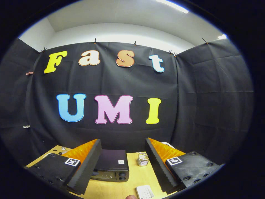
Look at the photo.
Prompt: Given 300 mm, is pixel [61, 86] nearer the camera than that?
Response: no

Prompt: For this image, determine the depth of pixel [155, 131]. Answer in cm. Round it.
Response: 79 cm

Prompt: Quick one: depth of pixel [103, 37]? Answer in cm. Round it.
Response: 70 cm

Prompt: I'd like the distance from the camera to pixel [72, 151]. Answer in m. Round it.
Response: 0.08 m

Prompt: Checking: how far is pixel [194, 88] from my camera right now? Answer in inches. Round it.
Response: 30 in

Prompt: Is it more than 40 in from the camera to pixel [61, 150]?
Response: no

